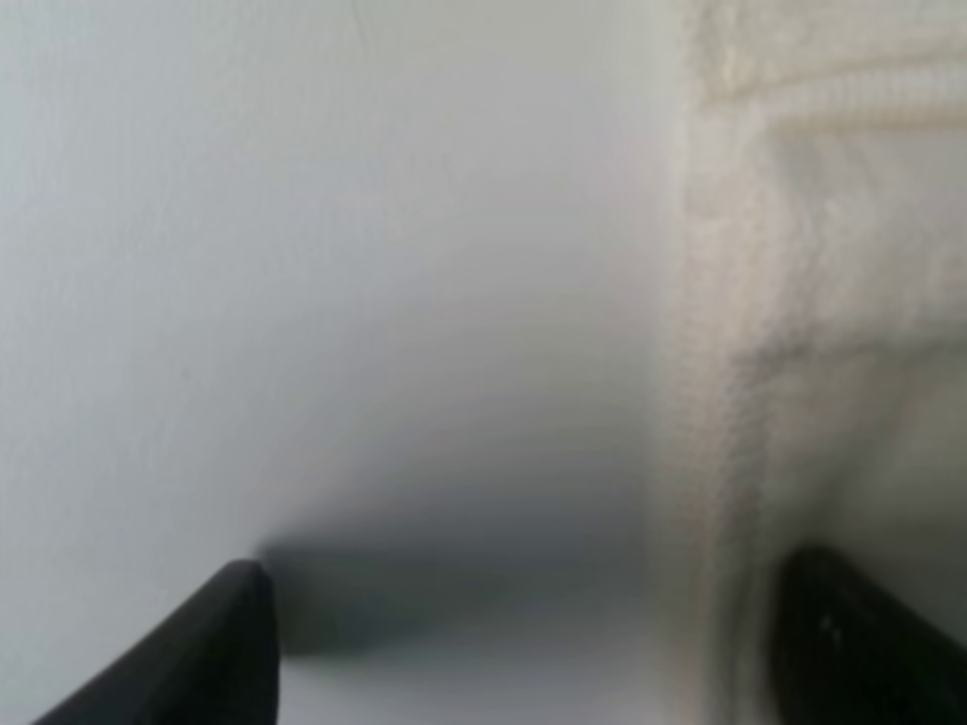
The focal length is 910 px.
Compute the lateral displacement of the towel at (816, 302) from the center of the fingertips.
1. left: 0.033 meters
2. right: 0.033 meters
2.
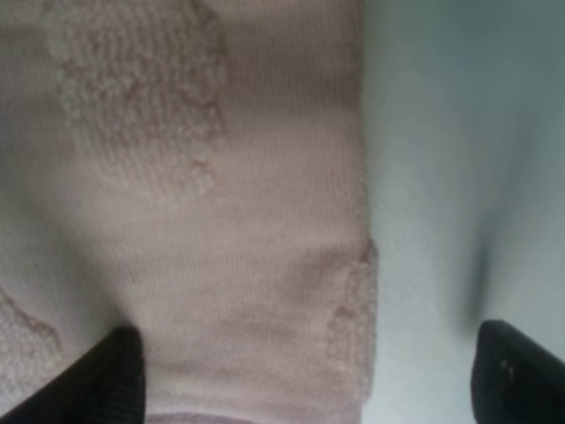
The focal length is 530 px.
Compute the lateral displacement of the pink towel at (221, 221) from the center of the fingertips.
left: 0.017 meters
